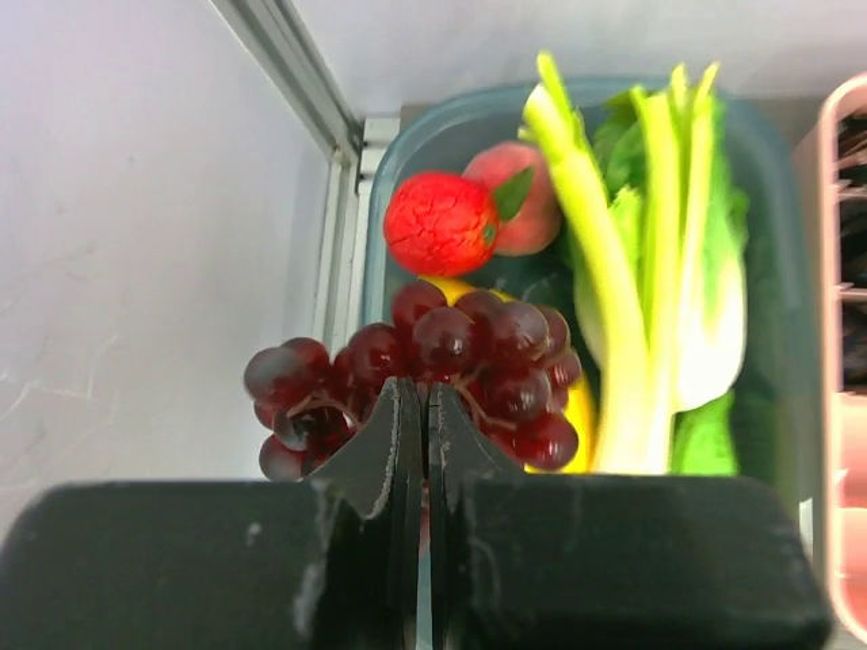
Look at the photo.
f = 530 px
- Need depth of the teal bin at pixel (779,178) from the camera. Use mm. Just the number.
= 306
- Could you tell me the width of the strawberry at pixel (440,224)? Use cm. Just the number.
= 6.7
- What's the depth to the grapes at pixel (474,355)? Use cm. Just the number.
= 15.8
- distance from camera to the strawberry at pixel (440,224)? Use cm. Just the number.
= 30.2
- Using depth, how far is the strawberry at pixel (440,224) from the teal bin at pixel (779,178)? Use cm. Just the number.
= 19.9
